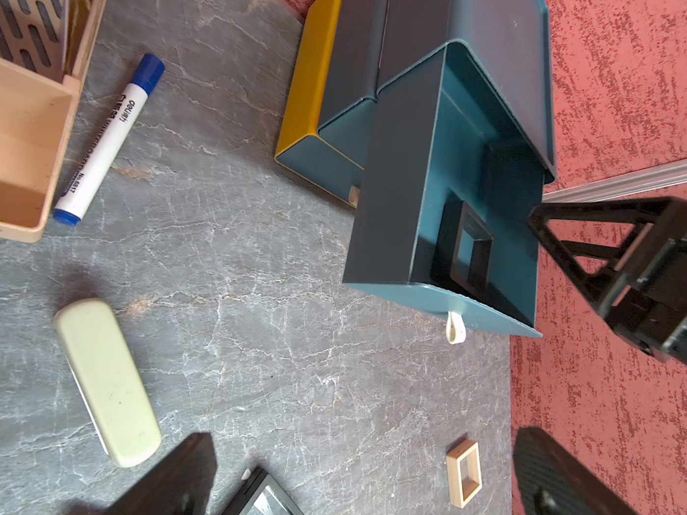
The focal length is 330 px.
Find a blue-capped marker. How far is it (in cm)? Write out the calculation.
Pixel: (107, 141)
Edge pixels: (61, 223), (159, 59)
Size in pixels = sqrt((159 - 61)^2 + (223 - 59)^2) = 191 px
Real size: about 14.5 cm
Depth = focal length * real size / size in pixels = 330 * 14.5 / 191 = 25.1 cm
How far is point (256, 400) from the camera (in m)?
0.32
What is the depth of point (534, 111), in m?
0.31
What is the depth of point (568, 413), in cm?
69.2
